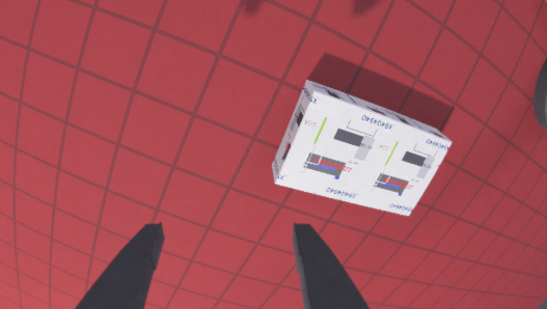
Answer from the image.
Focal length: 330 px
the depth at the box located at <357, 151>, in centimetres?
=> Close to 22.3 centimetres.
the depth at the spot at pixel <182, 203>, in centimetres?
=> Close to 26.2 centimetres.
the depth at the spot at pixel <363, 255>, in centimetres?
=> Close to 31.2 centimetres.
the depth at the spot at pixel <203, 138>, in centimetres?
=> Close to 23.6 centimetres.
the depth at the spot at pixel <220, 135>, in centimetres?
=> Close to 23.6 centimetres.
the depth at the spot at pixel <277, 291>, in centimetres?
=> Close to 32.6 centimetres.
